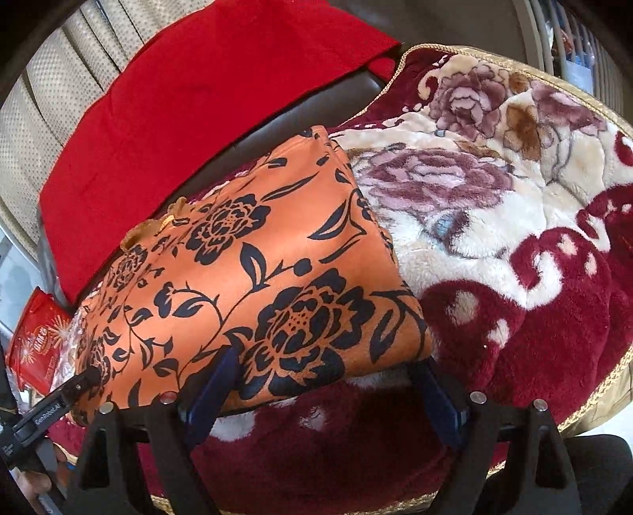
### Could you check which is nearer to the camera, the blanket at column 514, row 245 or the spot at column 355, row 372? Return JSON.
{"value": "spot at column 355, row 372"}

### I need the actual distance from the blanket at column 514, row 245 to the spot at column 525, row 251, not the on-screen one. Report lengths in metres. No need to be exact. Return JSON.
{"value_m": 0.01}

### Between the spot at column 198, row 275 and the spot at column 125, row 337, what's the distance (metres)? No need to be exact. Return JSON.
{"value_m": 0.11}

